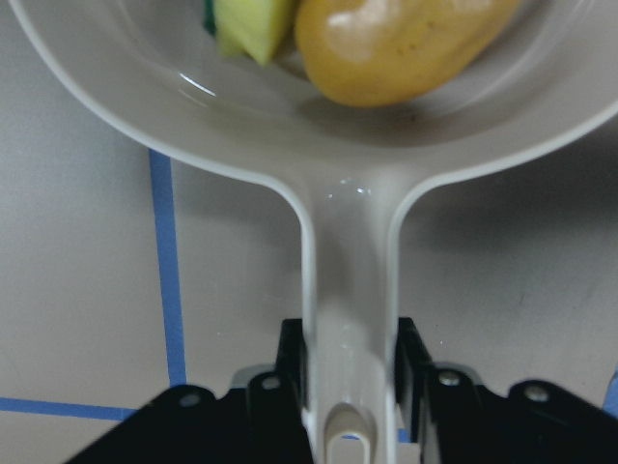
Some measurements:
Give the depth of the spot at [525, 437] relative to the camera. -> The camera is 99mm from the spot at [525, 437].
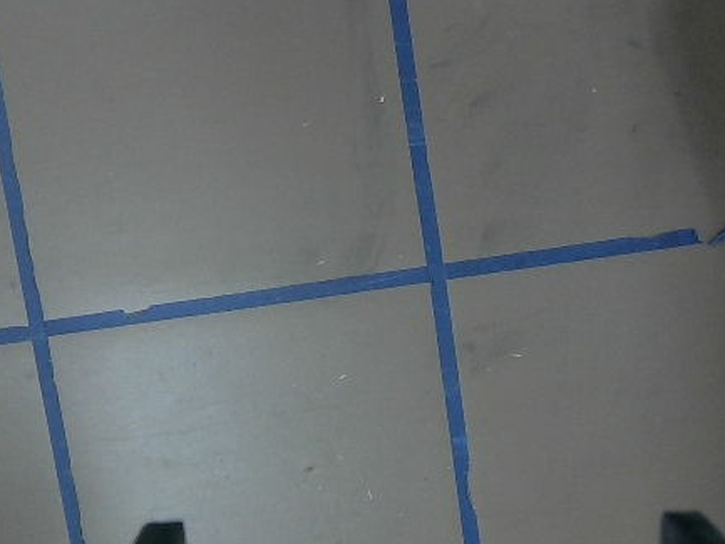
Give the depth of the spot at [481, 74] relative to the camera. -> The camera is 446mm from the spot at [481, 74].
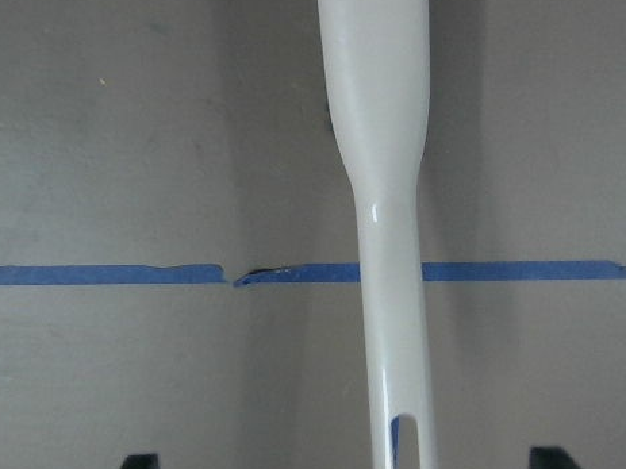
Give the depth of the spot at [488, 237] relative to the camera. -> The camera is 302mm from the spot at [488, 237].
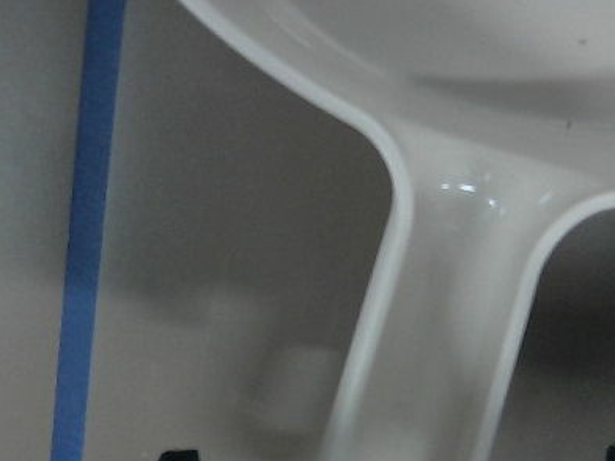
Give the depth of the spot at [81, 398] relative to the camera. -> The camera is 223mm from the spot at [81, 398].
